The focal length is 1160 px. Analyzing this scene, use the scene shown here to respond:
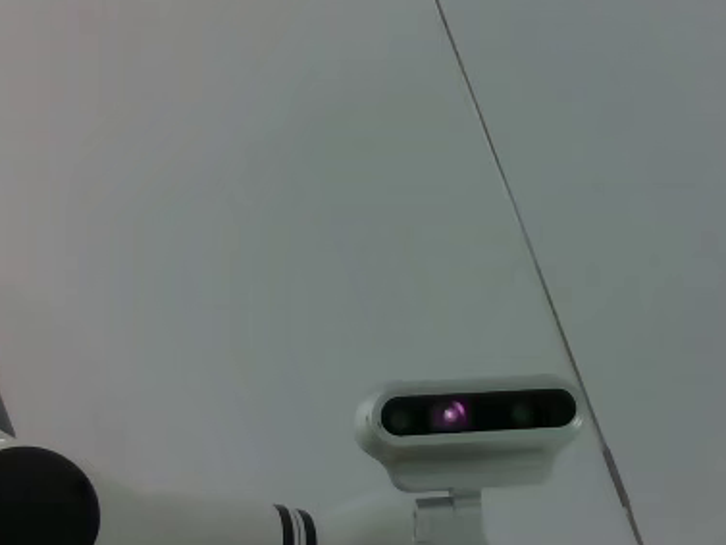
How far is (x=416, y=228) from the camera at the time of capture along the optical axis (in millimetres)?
864

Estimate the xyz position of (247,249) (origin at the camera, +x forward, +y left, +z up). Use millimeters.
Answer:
(871, 85, 17)

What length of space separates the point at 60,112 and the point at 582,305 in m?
0.408

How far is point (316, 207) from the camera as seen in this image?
0.870 m

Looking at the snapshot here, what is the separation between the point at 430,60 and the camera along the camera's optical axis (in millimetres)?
873

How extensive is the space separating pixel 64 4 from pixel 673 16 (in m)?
0.447

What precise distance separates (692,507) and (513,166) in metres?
0.283

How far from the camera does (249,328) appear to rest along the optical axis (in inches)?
34.17

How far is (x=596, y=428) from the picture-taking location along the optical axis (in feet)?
2.738

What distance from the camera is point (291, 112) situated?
2.874 ft

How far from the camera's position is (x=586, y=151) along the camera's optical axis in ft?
2.824

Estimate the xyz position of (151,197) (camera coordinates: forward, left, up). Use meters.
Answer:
(0.878, 0.154, 0.055)

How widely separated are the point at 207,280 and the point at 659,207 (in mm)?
339

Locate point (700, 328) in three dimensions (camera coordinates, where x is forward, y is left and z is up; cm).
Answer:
(84.3, -24.8, -4.1)

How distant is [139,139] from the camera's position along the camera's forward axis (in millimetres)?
881

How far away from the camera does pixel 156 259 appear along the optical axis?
0.875 m

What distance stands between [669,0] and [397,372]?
34.2 centimetres

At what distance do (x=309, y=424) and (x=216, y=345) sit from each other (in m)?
0.089
